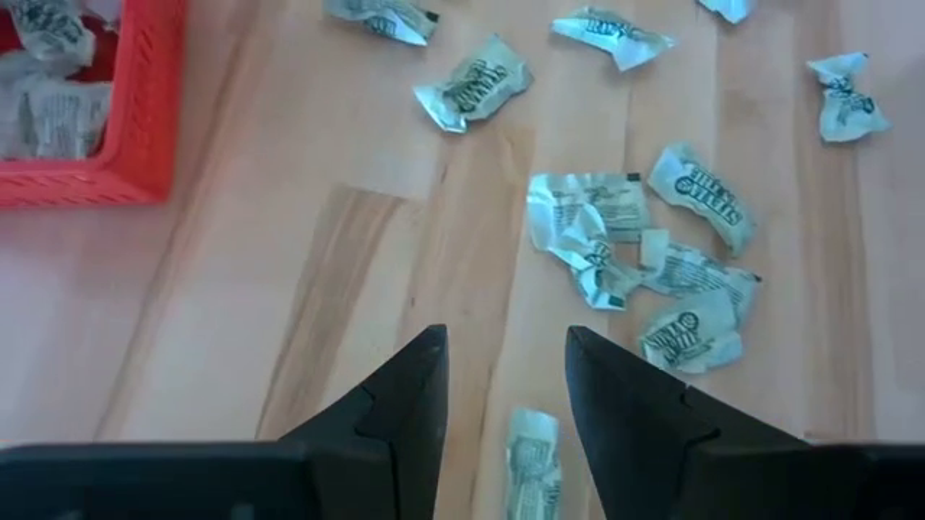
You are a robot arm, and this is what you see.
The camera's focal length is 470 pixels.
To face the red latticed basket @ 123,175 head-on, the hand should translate thirteen centimetres left and three centimetres up.
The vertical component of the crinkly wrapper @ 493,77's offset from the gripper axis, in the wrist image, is six centimetres up.
